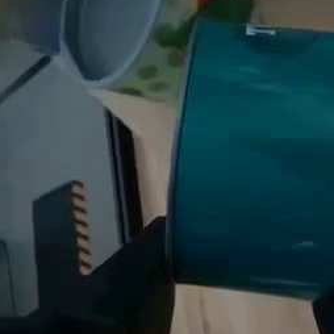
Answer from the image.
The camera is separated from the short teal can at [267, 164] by 0.07 meters.
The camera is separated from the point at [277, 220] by 0.08 meters.
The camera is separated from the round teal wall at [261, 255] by 0.08 meters.
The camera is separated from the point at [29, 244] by 2.31 meters.
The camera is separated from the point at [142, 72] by 0.15 meters.
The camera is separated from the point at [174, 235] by 0.08 meters.
